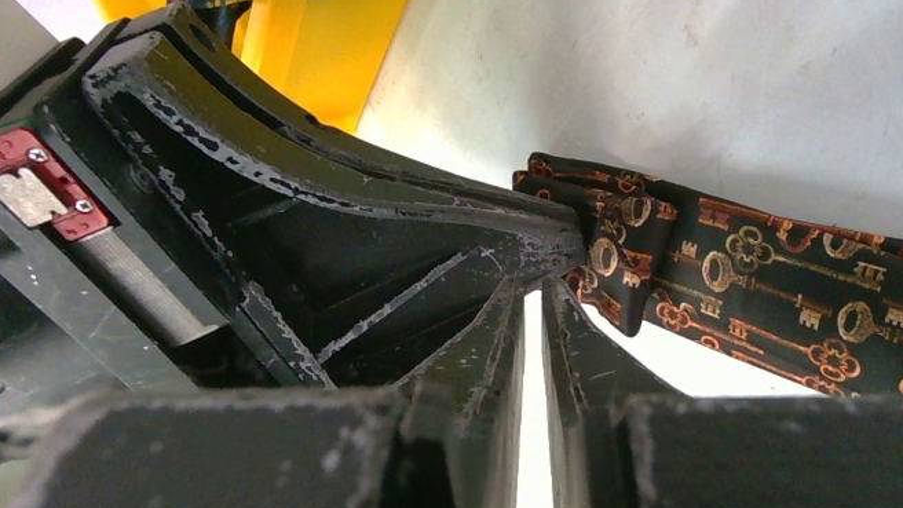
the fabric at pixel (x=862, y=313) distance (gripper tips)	3.0 in
